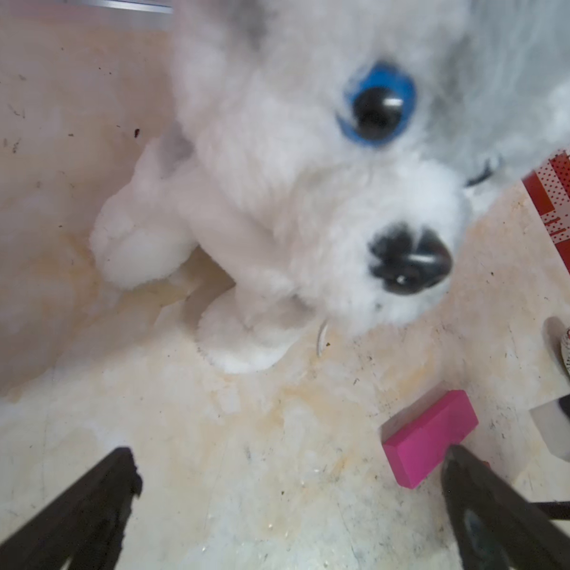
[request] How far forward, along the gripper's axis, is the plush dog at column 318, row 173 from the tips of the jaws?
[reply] 1.2 cm
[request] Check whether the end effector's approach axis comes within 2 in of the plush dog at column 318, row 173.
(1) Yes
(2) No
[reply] (2)
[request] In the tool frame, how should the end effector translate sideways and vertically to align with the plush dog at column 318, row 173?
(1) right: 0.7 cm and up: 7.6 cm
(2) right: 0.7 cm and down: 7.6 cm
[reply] (1)
